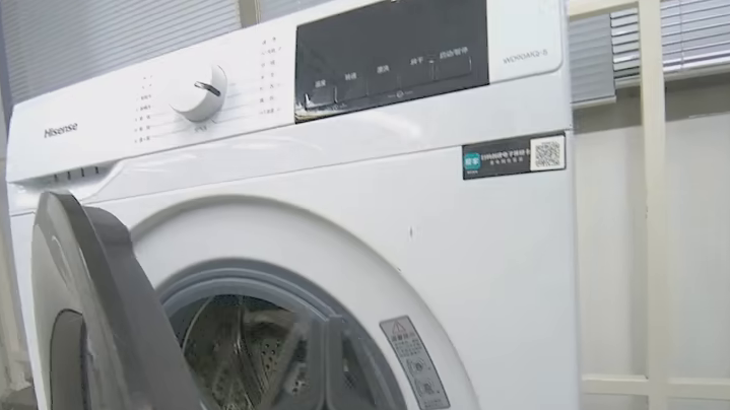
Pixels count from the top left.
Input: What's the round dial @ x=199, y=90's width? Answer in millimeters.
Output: 46 millimeters
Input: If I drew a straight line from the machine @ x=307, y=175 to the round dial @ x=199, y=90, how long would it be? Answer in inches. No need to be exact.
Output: 5 inches
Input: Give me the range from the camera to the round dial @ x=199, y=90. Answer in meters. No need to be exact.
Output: 0.41 meters
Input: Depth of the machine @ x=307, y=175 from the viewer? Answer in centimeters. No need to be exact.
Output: 39 centimeters
